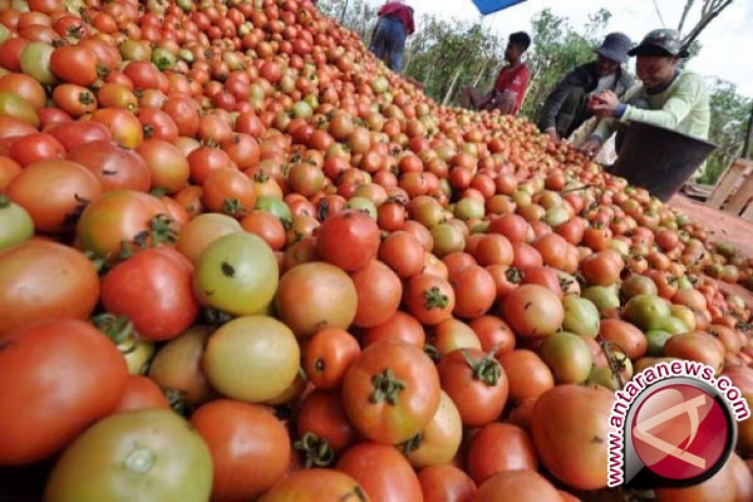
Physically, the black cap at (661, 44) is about 26 cm in length.
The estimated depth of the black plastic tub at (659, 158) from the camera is 212 cm.
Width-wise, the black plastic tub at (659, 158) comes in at 46 cm.
